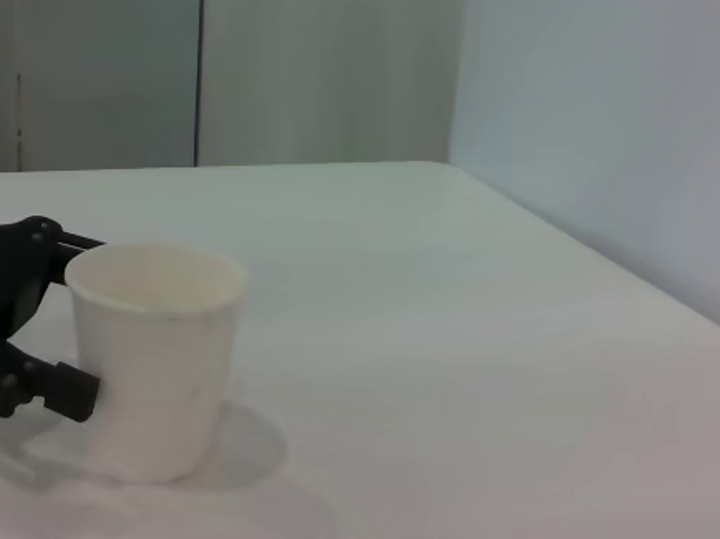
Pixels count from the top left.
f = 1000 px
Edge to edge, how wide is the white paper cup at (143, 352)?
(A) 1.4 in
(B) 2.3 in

B

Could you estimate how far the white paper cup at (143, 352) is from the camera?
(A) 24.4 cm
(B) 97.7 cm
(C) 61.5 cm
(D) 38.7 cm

D

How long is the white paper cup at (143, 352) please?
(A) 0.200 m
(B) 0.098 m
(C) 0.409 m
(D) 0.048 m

B

